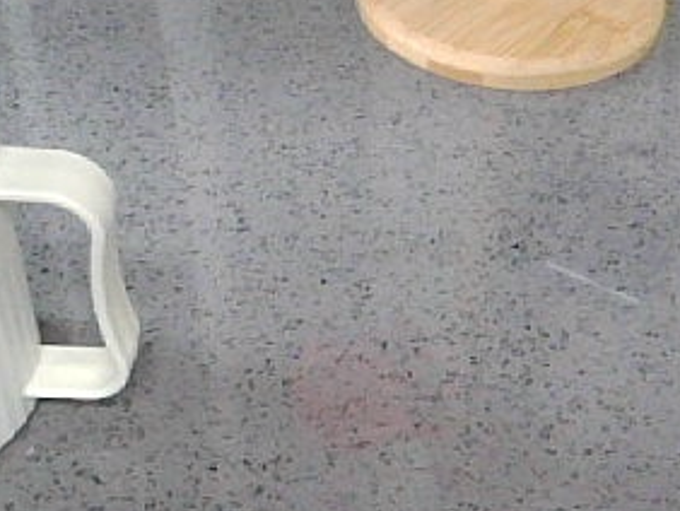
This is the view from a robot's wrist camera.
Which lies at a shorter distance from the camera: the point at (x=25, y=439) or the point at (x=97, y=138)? The point at (x=25, y=439).
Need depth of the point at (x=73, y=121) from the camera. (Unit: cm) About 44.1 cm.
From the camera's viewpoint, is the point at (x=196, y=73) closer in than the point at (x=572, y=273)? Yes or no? No.
